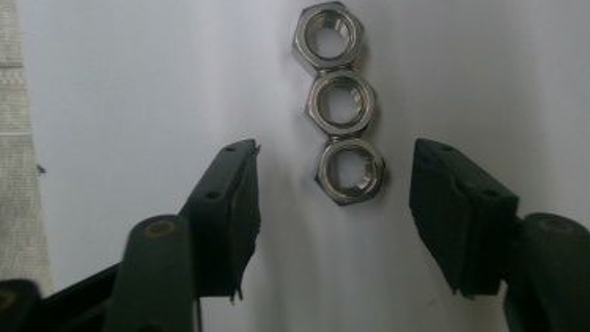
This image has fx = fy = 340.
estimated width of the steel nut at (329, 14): 2.3 cm
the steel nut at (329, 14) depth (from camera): 11.1 cm
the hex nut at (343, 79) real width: 2.2 cm
